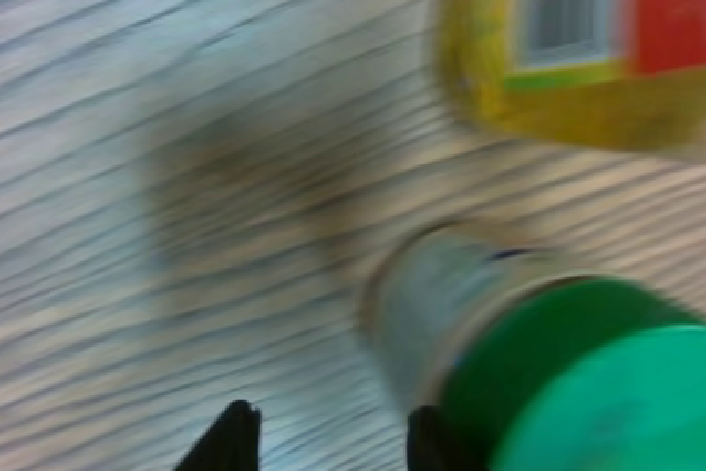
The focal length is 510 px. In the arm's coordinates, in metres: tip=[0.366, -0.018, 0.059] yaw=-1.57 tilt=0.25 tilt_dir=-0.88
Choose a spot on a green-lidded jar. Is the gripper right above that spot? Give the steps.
Green-lidded jar: pixel (621, 405)
Going straight down, the gripper lands at: (306, 299)
Gap right in the picture ≈ 0.046 m
Gap up in the picture ≈ 0.008 m (measured in the arm's xy plane; from this camera angle, the point appears below the landing spot)
Picture right, in the arm's axes = (cos(yaw), sin(yaw)) = (cos(-1.57), sin(-1.57)) = (0.001, -1.000)
Picture up, in the arm's axes = (-sin(yaw), cos(yaw)) = (1.000, 0.001)
Move = gap right × picture right + gap up × picture up = 0.046 × (0.001, -1.000) + 0.008 × (1.000, 0.001) = (0.008, -0.046) m
Goal = tip + move = (0.366, -0.018) + (0.008, -0.046) = (0.374, -0.064) m
Length of the move = √(0.008² + (-0.046)²) = 0.047 m
Lined up (within 0.02 m)? 0.047 ≥ 0.02, so no
